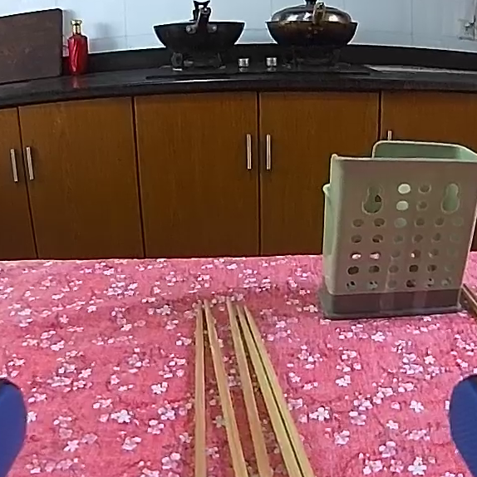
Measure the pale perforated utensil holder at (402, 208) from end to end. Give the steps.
Real size ≈ 15.7 cm
Edge pixels: (399, 314), (406, 141)
Size in the image = √((406 − 399)² + (314 − 141)²) = 173 px
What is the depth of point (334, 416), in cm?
31.9
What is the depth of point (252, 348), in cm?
39.2
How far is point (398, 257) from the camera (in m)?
0.422
